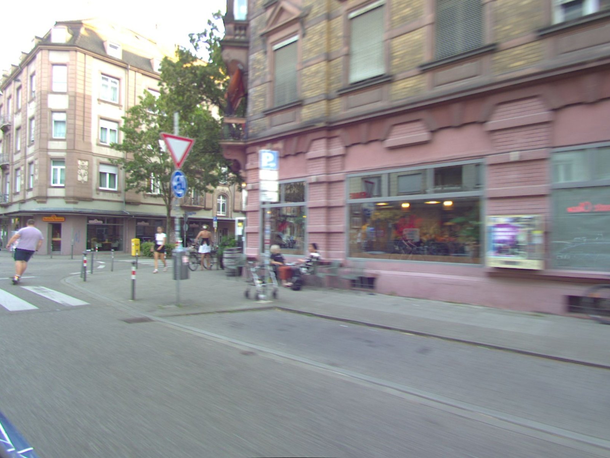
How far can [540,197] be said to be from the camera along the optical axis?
24.4 ft

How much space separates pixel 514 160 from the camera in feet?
25.4

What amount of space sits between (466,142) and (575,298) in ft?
11.9

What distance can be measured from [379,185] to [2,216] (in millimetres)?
32133

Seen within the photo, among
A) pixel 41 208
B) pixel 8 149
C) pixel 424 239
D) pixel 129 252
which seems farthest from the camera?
pixel 8 149

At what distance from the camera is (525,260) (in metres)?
7.31

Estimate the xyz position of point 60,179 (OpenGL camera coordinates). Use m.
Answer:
(-18.80, 3.66, -28.79)

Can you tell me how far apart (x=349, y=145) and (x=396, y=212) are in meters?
5.87

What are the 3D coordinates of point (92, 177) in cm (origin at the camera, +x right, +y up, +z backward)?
(-1668, 396, -2952)

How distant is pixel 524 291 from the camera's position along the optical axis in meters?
7.52

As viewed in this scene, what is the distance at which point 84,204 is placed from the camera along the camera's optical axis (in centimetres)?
2900

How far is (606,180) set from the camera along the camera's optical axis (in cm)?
681

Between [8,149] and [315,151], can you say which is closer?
[315,151]

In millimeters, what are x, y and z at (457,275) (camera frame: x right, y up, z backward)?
(3325, -991, -8383)

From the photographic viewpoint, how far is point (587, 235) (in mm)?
7009

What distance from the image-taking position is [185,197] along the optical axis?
122 ft

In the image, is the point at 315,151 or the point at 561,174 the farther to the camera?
the point at 315,151

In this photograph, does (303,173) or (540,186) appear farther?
(303,173)

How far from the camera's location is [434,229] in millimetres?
13788

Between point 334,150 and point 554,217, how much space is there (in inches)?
214

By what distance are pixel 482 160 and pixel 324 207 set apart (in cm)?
417

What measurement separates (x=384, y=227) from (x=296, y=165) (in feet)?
12.0

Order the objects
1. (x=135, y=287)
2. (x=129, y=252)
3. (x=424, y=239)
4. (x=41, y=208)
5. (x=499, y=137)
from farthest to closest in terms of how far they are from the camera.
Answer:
1. (x=129, y=252)
2. (x=41, y=208)
3. (x=424, y=239)
4. (x=135, y=287)
5. (x=499, y=137)
